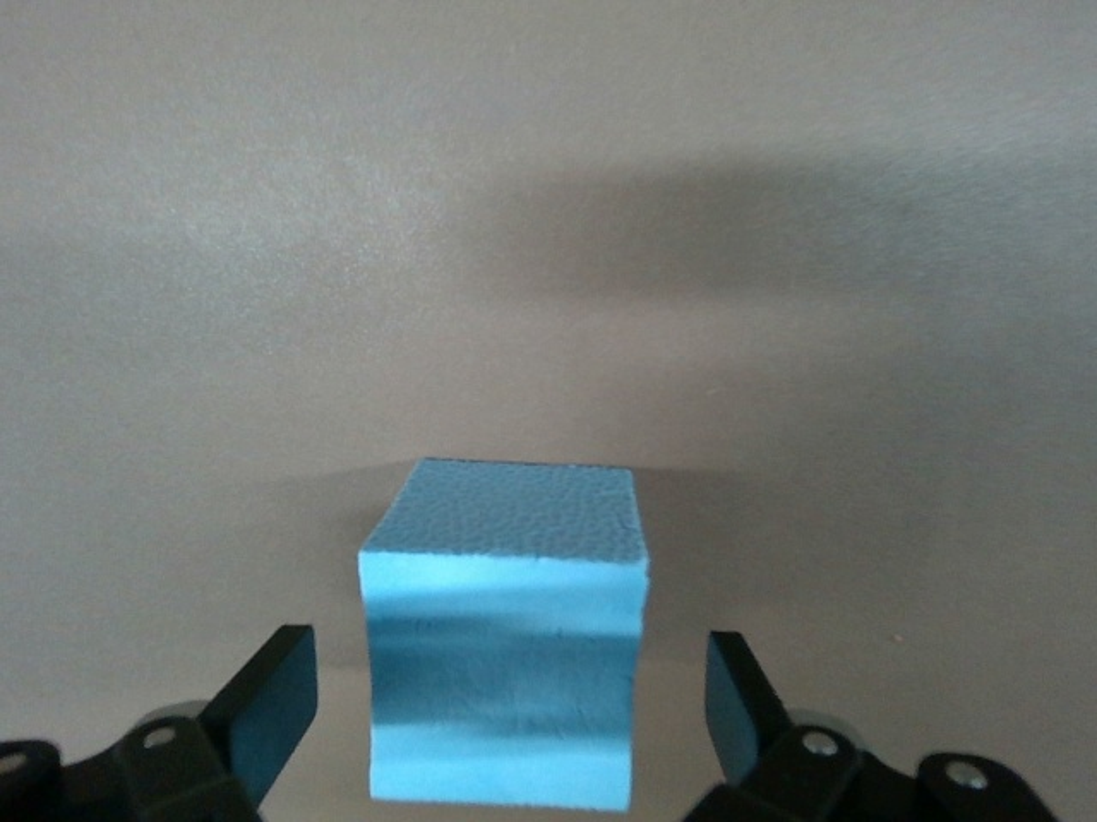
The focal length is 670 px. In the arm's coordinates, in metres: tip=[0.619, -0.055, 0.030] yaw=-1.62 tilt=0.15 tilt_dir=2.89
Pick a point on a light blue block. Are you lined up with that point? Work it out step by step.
Light blue block: at (504, 653)
Going straight down, the gripper lands at: (512, 669)
Offset right in the image ≈ 0.002 m
Offset up in the image ≈ 0.023 m
Image right, in the arm's axes = (cos(yaw), sin(yaw)) = (cos(-1.62), sin(-1.62)) = (-0.049, -0.999)
Image up, in the arm's axes = (-sin(yaw), cos(yaw)) = (0.999, -0.049)
Move = offset right × image right + offset up × image up = 0.002 × (-0.049, -0.999) + 0.023 × (0.999, -0.049) = (0.023, -0.003) m
Goal = tip + move = (0.619, -0.055) + (0.023, -0.003) = (0.642, -0.058) m
Length of the move = √(0.023² + (-0.003)²) = 0.023 m
Lined up (within 0.02 m)? 0.023 ≥ 0.02, so no
